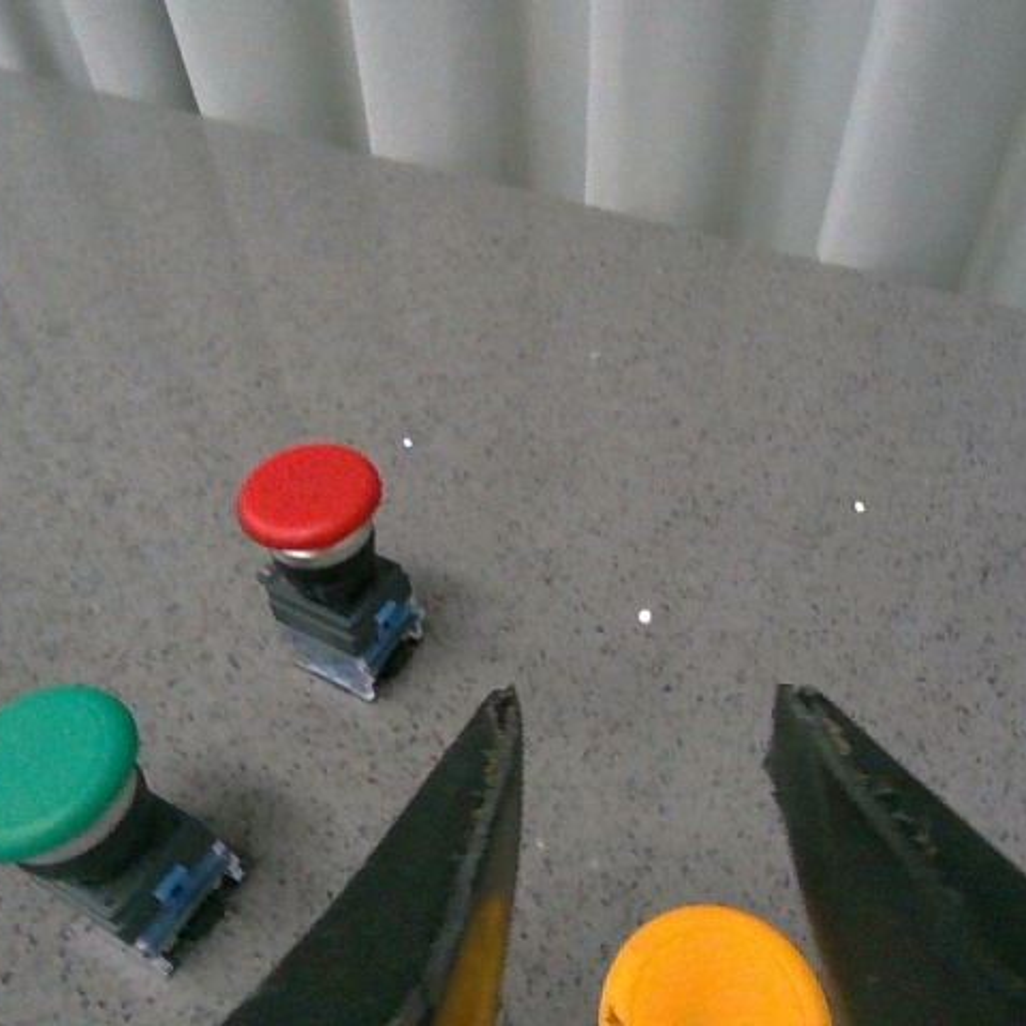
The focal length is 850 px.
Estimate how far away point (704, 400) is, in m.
0.37
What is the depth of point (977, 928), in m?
0.06
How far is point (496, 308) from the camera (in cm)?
42.2
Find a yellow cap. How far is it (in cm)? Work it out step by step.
Pixel: (717, 971)
Opposite edges: (612, 965), (809, 965)
Span in the image = 809 - 612 = 197 px
True span ≈ 3.3 cm
Depth = focal length · true span / span in the image = 850 · 3.3 / 197 = 14.2 cm
